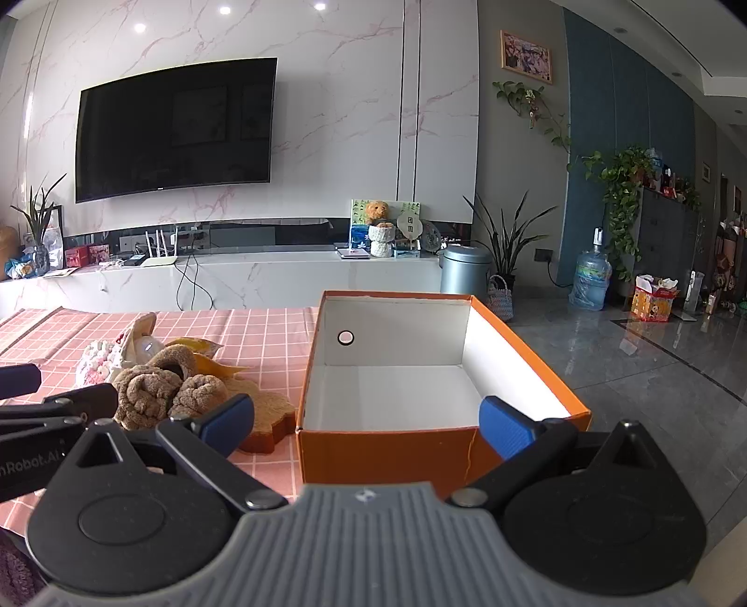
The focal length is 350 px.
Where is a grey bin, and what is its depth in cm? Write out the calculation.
Pixel: (465, 266)
Endpoints: (442, 268), (488, 275)
Span in the image = sqrt((488 - 442)**2 + (275 - 268)**2) = 47 px
Real span ~ 22.5 cm
Depth = focal length * real span / span in the image = 350 * 22.5 / 47 = 167.6 cm
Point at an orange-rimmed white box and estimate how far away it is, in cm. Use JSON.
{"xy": [400, 371], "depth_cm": 49.9}
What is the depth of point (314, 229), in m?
1.854
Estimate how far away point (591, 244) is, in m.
2.200
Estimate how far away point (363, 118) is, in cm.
167.9
